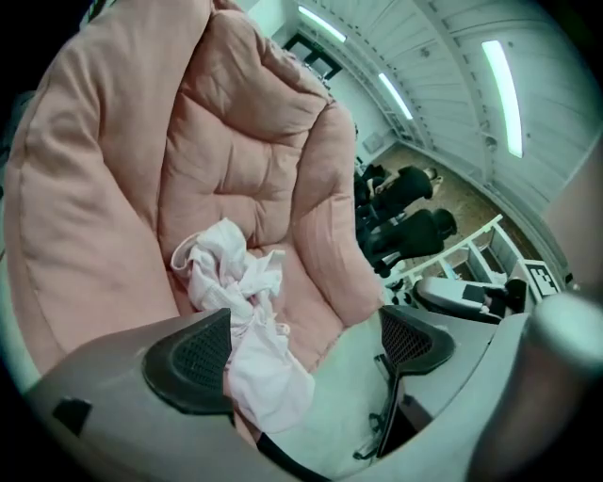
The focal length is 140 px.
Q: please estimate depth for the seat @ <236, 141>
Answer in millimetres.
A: roughly 240 millimetres
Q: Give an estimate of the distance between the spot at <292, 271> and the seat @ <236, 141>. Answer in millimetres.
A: roughly 365 millimetres
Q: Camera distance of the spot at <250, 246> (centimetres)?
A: roughly 38.1 centimetres
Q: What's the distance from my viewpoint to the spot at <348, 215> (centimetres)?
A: roughly 44.3 centimetres
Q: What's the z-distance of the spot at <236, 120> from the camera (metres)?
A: roughly 0.212 metres
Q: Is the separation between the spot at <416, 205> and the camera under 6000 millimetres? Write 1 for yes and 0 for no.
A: 1
